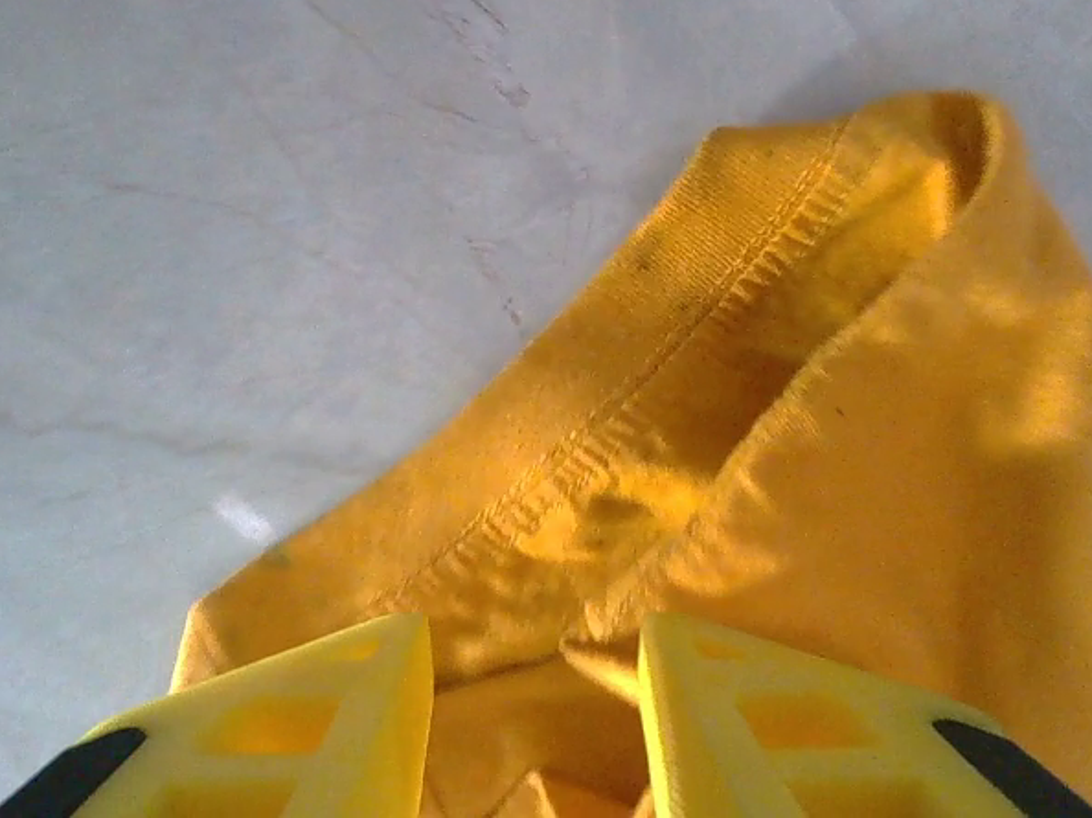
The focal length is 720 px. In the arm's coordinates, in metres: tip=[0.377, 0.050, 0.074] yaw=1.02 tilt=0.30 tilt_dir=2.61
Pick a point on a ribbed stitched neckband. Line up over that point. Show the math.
Ribbed stitched neckband: at (762, 267)
Going straight down, the gripper lands at: (535, 516)
Error right in the picture ≈ 0.042 m
Error up in the picture ≈ 0.049 m
Picture right, in the arm's axes = (cos(yaw), sin(yaw)) = (cos(1.02), sin(1.02)) = (0.523, 0.852)
Picture up, in the arm's axes = (-sin(yaw), cos(yaw)) = (-0.852, 0.523)
Move = error right × picture right + error up × picture up = 0.042 × (0.523, 0.852) + 0.049 × (-0.852, 0.523) = (-0.020, 0.061) m
New position = tip + move = (0.377, 0.050) + (-0.020, 0.061) = (0.357, 0.111) m
Distance to move = √((-0.020)² + 0.061²) = 0.064 m
Lined up before the move (within 0.02 m)? 0.064 ≥ 0.02, so no
